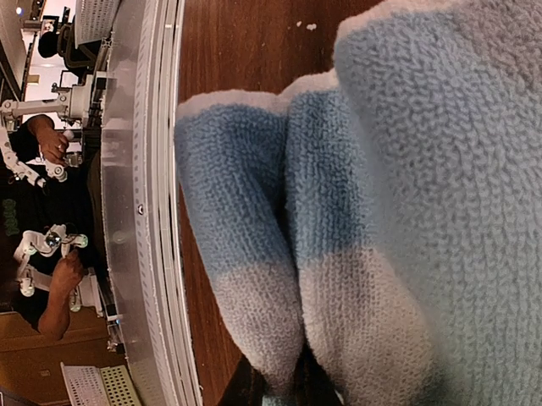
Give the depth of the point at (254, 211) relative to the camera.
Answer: Looking through the camera, the point at (254, 211) is about 7.2 centimetres away.
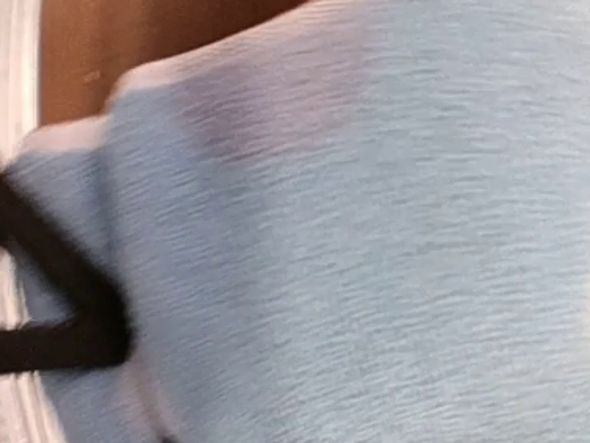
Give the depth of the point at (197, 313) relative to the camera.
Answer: Looking through the camera, the point at (197, 313) is about 10.9 centimetres away.
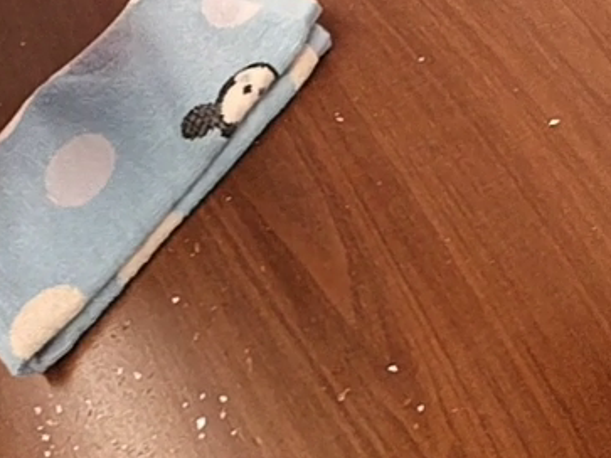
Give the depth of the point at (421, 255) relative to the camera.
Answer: Looking through the camera, the point at (421, 255) is about 26.2 centimetres away.
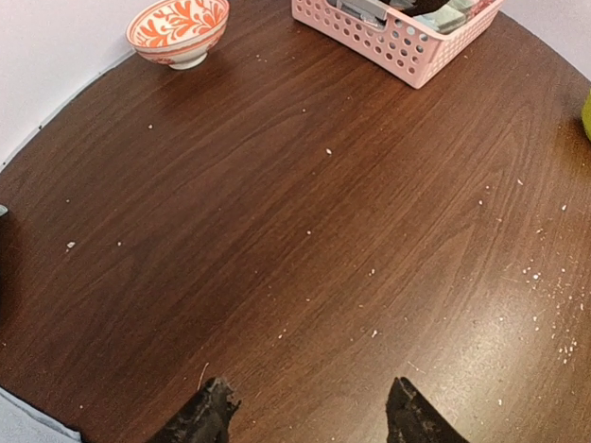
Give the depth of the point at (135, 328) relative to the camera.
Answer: Looking through the camera, the point at (135, 328) is about 21.7 centimetres away.
